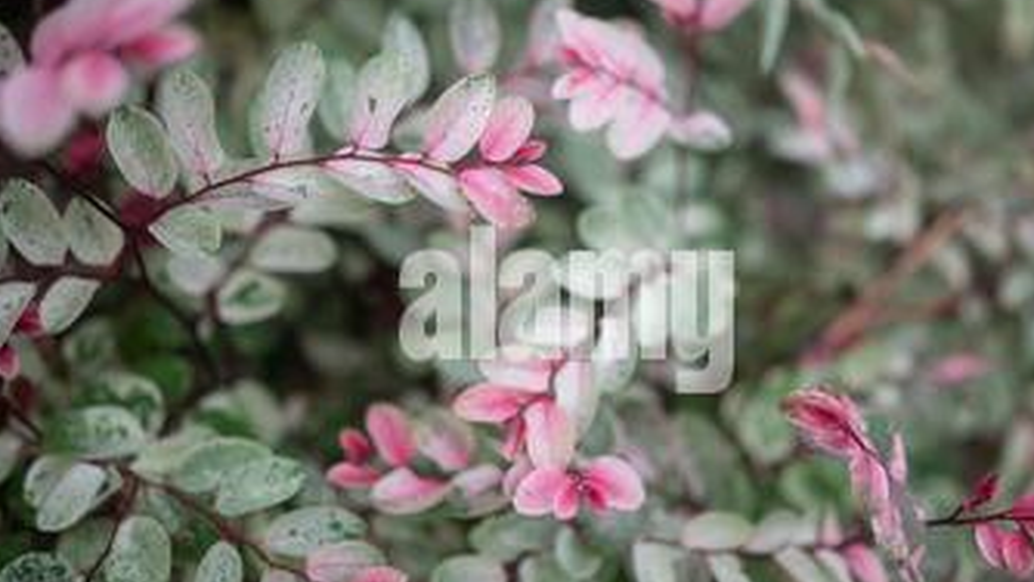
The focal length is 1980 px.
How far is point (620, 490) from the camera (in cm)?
39.3
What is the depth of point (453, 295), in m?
0.44
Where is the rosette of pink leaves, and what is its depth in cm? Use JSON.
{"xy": [78, 63], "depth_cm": 32.2}
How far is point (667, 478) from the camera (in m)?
0.45
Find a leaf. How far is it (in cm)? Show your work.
Pixel: (286, 100)
Edges: (270, 156), (308, 44)
Apparent span = √((308 − 270)² + (156 − 44)²) = 118 px
Actual span ≈ 2.2 cm
Depth = focal length × actual span ÷ apparent span = 1980 × 2.2 ÷ 118 = 36.9 cm
